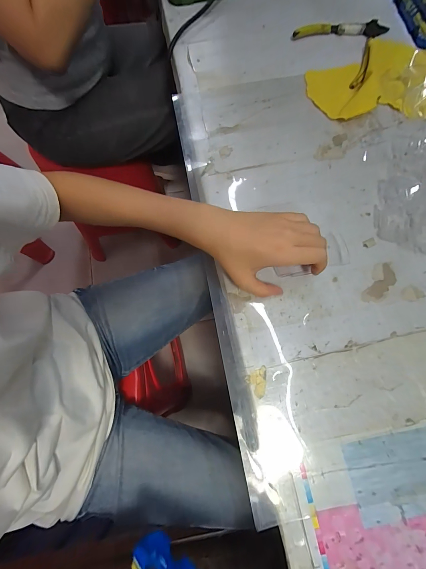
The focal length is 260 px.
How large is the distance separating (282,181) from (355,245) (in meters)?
0.12

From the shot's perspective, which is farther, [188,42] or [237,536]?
[237,536]

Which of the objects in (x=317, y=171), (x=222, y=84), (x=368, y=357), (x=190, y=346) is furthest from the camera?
(x=190, y=346)

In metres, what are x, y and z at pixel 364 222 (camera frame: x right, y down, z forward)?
(0.191, -0.078, 0.330)

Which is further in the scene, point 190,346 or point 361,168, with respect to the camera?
point 190,346

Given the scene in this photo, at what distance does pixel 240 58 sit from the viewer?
406mm

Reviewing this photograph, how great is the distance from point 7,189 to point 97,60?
18.25 inches

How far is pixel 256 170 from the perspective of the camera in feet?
1.16

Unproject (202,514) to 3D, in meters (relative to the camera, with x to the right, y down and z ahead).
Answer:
(-0.016, 0.364, 0.416)

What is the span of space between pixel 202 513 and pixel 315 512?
9.87 inches

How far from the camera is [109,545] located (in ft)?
1.96

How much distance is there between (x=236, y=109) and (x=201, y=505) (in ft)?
1.99

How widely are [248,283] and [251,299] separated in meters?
0.03

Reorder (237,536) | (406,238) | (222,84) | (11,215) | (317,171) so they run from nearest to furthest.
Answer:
1. (11,215)
2. (406,238)
3. (317,171)
4. (222,84)
5. (237,536)

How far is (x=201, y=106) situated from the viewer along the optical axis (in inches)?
15.19

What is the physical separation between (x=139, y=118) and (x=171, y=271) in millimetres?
329

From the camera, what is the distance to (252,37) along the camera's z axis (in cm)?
41.8

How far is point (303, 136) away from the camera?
36.8 cm

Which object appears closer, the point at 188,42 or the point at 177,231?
the point at 177,231

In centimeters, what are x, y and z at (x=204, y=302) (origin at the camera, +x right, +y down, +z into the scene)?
(-1.8, 3.8, 54.4)

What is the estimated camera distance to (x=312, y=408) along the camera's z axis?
27.2cm

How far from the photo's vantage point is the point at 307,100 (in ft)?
1.25

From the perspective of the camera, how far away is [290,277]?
0.31 metres
